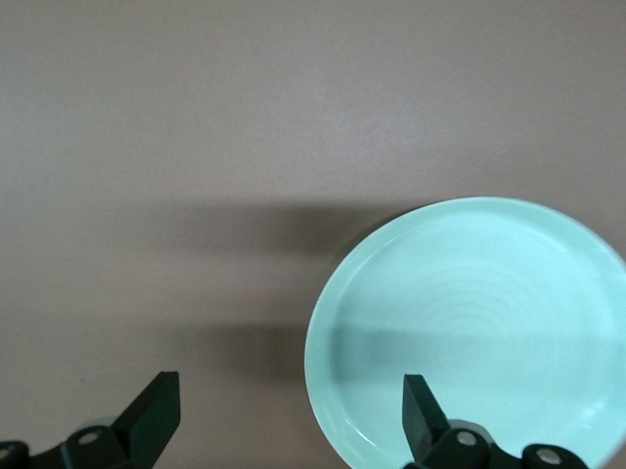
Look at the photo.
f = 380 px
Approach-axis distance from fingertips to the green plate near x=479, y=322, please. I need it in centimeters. 5.3 centimeters
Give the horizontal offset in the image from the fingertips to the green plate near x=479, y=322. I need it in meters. right by 0.104 meters
